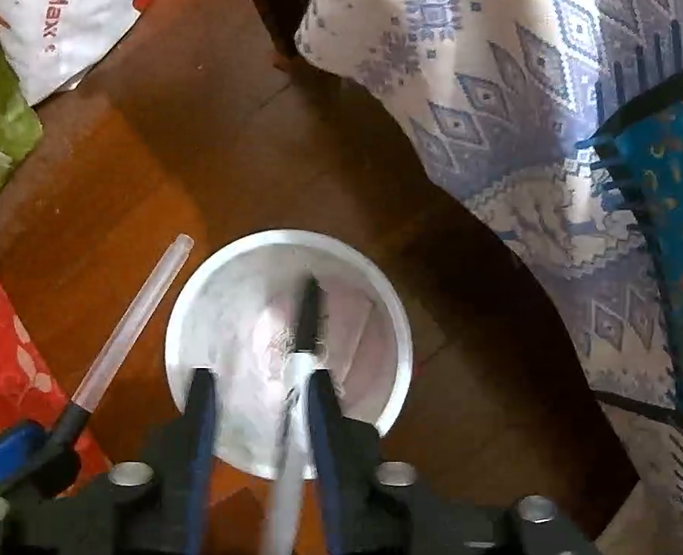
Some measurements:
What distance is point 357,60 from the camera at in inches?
Around 6.7 in
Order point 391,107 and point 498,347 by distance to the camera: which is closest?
Point 391,107
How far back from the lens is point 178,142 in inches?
Around 22.1 in
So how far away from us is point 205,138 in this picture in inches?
Around 22.0 in
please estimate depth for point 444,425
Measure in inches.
Around 19.6 in
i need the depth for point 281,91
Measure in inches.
Around 21.8 in
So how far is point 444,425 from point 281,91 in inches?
Around 17.4 in
